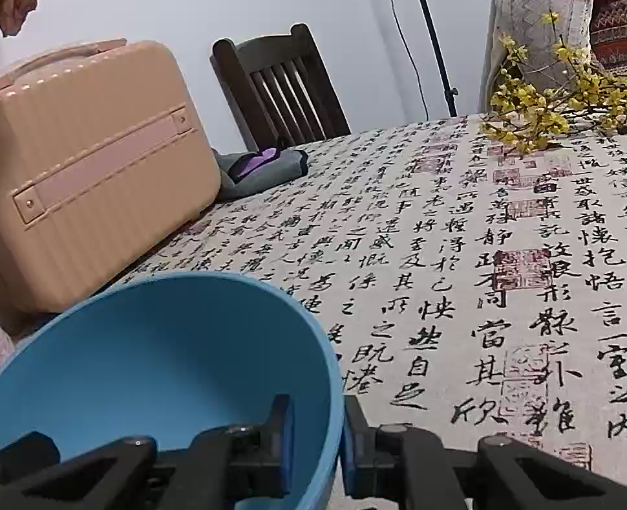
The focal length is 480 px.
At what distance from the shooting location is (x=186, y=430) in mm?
195

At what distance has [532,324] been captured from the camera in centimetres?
24.0

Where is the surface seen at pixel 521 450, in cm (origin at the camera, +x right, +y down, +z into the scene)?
(4.0, 3.6, 8.0)

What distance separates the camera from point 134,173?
1.678 feet

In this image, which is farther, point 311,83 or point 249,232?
point 311,83

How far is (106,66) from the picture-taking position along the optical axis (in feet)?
1.571

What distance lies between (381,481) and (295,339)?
7.7cm

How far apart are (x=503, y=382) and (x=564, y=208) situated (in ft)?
0.662

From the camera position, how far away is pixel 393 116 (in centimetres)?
184.5

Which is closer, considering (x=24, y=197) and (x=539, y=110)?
(x=24, y=197)

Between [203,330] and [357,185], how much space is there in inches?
14.88

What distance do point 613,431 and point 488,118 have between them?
0.588 metres

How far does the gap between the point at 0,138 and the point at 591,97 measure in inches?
25.03

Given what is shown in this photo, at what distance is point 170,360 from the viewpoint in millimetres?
199

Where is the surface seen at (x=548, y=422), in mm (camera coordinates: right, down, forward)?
(101, 69, 179)

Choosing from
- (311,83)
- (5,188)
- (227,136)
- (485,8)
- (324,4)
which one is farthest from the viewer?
(485,8)

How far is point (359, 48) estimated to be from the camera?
164.2cm

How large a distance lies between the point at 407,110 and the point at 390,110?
0.122 m

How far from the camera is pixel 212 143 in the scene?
35.98 inches

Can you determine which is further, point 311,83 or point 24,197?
point 311,83

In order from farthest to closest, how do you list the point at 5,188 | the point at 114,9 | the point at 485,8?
the point at 485,8 → the point at 114,9 → the point at 5,188

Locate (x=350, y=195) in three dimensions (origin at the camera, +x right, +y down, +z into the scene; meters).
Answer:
(0.040, -0.064, 0.514)

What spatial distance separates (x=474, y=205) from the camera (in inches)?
15.67
